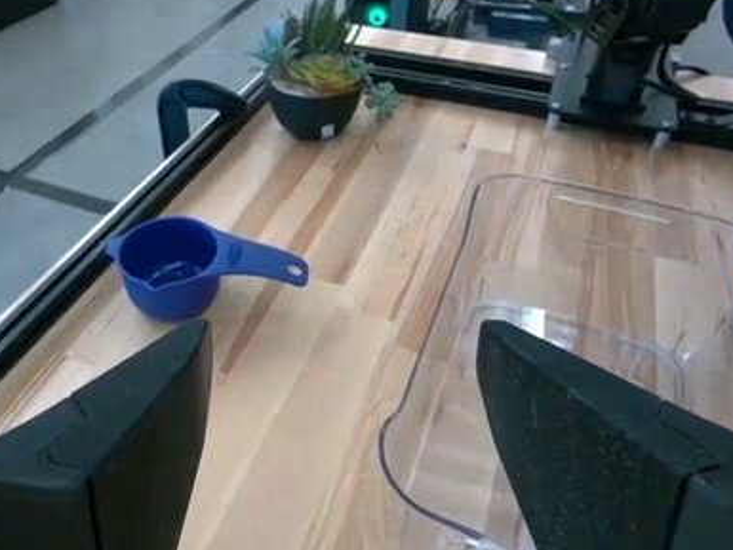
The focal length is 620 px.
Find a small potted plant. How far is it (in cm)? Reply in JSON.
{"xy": [320, 78], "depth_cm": 60.5}
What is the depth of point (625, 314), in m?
0.453
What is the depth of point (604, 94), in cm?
64.5
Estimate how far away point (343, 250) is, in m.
0.515
